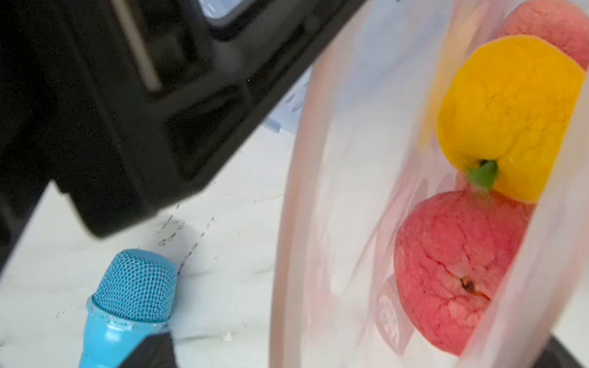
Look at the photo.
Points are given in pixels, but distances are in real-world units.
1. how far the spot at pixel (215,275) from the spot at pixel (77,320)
about 10.7 cm
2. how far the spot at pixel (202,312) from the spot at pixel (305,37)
about 29.2 cm
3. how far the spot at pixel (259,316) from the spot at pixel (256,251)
about 3.6 cm
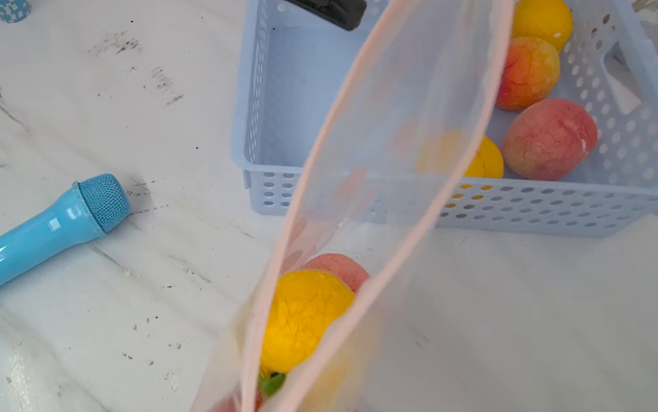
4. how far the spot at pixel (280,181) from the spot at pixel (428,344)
about 16.5 cm
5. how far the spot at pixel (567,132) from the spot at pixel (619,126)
about 6.1 cm
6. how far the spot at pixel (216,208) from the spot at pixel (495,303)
about 24.5 cm
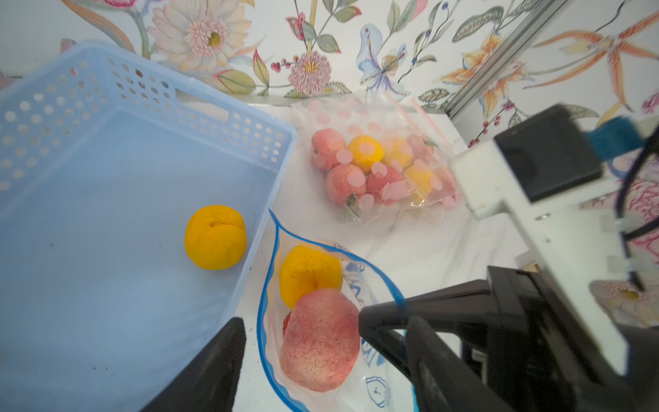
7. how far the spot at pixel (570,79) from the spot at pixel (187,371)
about 75.3 cm
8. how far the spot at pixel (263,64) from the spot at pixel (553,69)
about 62.2 cm
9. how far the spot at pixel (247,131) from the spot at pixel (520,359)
about 32.5 cm
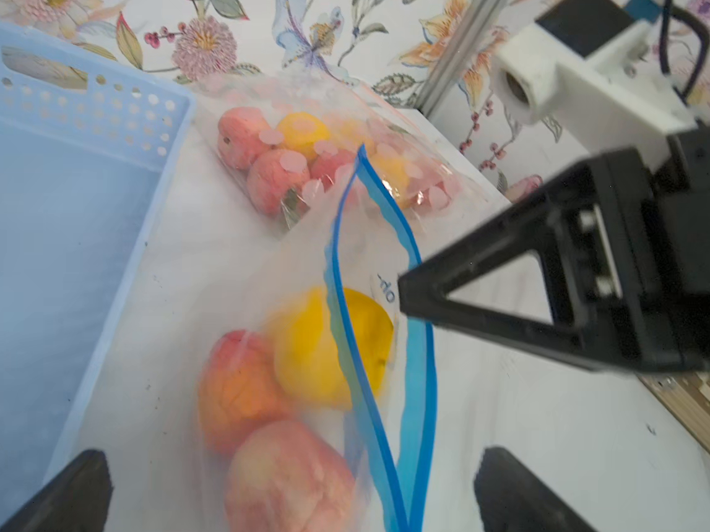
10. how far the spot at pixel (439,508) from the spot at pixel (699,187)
about 25.8 cm
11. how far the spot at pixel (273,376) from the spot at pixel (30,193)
about 25.1 cm
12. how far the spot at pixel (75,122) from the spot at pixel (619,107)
about 39.4 cm
